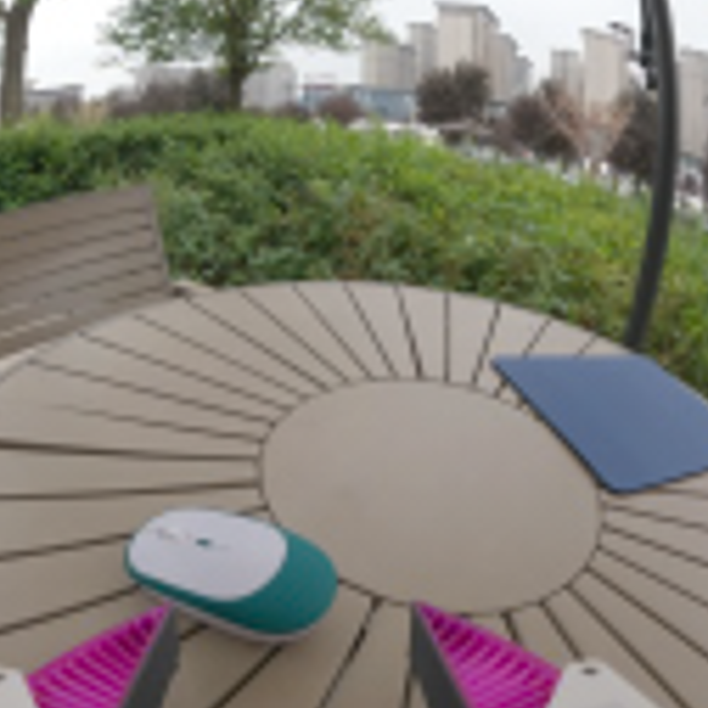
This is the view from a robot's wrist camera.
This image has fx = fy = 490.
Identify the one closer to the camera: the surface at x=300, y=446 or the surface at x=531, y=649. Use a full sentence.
Of the surface at x=300, y=446 and the surface at x=531, y=649, the one in front from the camera's view is the surface at x=531, y=649.
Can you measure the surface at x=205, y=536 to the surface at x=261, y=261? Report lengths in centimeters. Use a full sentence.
From the surface at x=205, y=536 to the surface at x=261, y=261 it is 209.3 cm.
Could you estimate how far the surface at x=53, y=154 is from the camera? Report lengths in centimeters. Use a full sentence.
The surface at x=53, y=154 sits 263.8 cm from the camera.
